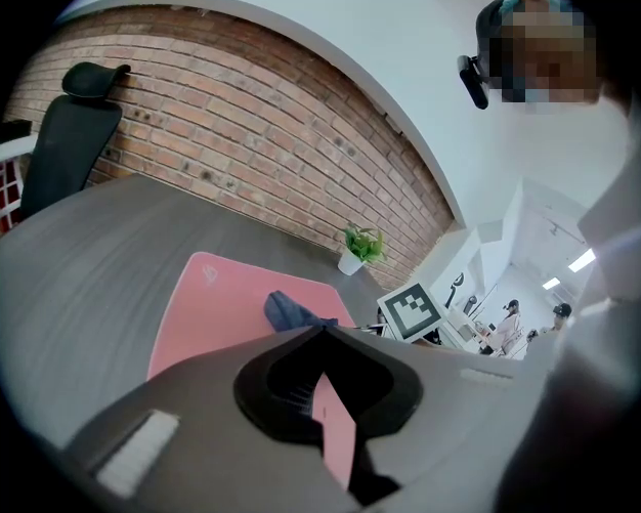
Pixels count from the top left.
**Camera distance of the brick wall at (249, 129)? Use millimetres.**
419 millimeters

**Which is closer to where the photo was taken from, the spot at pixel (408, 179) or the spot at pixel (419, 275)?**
the spot at pixel (408, 179)

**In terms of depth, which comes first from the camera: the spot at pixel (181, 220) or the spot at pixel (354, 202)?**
the spot at pixel (181, 220)

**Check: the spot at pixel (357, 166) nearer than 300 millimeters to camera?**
no

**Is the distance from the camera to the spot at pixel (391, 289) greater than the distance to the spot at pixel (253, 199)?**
yes

